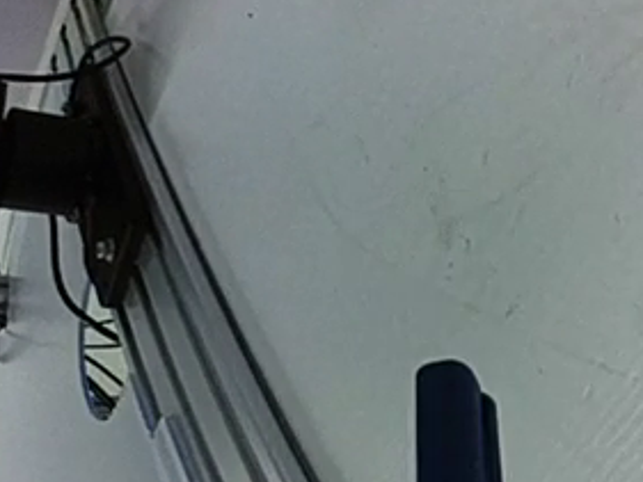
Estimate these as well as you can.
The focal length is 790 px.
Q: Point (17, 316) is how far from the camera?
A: 70.5 centimeters
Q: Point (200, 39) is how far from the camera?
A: 42.7 centimeters
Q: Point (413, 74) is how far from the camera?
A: 26.4 centimeters
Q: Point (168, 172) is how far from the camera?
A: 44.0 centimeters
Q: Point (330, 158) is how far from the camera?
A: 30.0 centimeters
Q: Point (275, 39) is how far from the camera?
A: 35.2 centimeters
